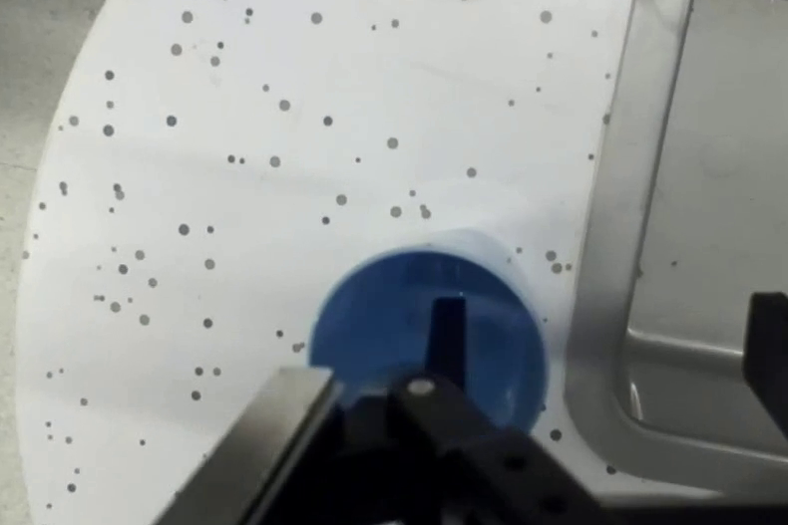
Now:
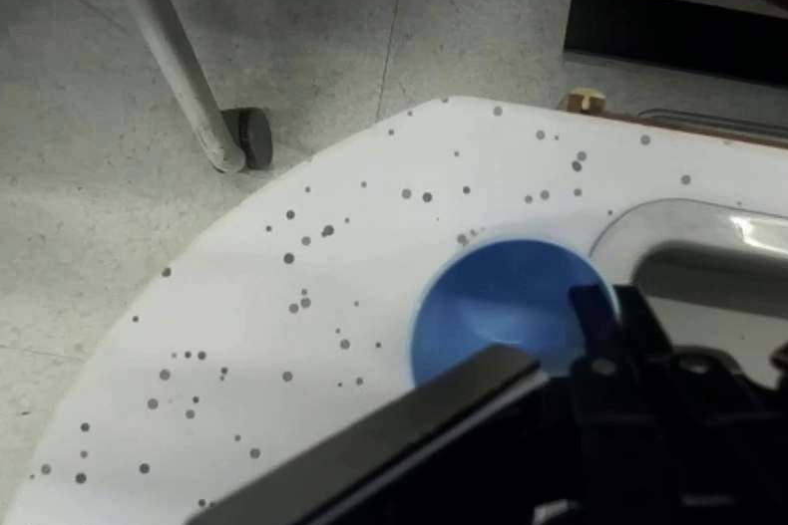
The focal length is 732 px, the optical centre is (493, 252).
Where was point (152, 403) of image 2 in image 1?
[173, 44]
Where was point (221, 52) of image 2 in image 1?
out of view
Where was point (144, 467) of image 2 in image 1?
[169, 114]
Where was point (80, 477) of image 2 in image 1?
[106, 125]
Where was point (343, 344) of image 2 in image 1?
out of view
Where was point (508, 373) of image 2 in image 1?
on the gripper
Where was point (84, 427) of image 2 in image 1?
[107, 72]
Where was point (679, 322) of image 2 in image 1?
[771, 15]
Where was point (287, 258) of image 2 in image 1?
out of view
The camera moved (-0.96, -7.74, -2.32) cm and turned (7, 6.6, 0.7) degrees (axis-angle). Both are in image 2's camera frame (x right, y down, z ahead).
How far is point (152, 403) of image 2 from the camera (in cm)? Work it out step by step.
In image 1: (173, 44)
Lens distortion: small
With the camera's turn undone = (173, 44) rotated by (-7, -6.6, -0.7) degrees = (75, 133)
Parallax in y = 133 − 403 = -270 px
Pixels from centre = 133 − 252 = -119 px
Depth = (focal length × move down − pixels from centre × move ahead) / parallax = (732 × (-7.74) − (-119) × (-2.32)) / (-270) = (-5665.68 − 276.08) / (-270) = -5941.76 / (-270) = 22.0 cm
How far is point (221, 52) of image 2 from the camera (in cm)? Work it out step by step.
In image 1: out of view, so can't triangulate
Depth ≈ 76.5 cm
